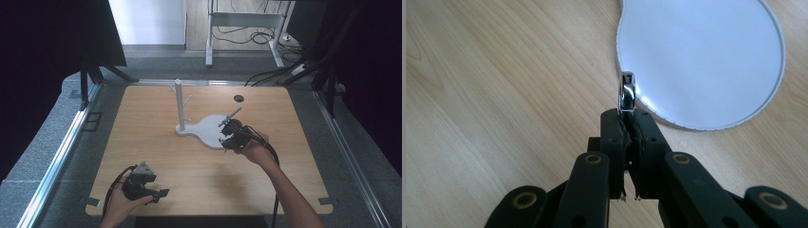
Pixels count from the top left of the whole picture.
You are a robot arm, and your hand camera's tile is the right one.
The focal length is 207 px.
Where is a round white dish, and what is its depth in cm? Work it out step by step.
Position in the image: (699, 52)
Opposite edges: (618, 65), (785, 65)
Size in the image = 785 - 618 = 167 px
Real size: about 16.7 cm
Depth = focal length * real size / size in the image = 207 * 16.7 / 167 = 20.7 cm
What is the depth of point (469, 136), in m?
0.202
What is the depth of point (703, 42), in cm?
20.9
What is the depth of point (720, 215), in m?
0.048
